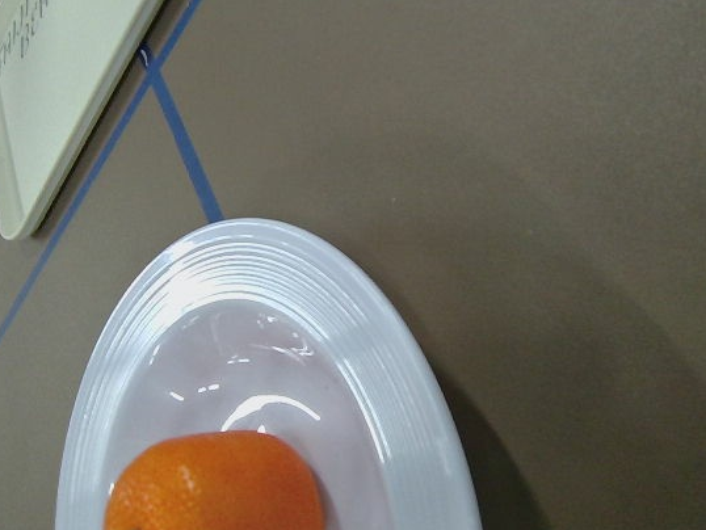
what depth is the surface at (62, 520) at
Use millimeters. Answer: 268
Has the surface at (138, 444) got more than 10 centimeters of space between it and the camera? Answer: Yes
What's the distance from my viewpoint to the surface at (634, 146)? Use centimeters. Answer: 16.3
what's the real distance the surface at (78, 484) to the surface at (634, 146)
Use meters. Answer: 0.255
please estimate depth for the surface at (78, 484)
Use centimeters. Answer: 26.6
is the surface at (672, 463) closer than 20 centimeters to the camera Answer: Yes
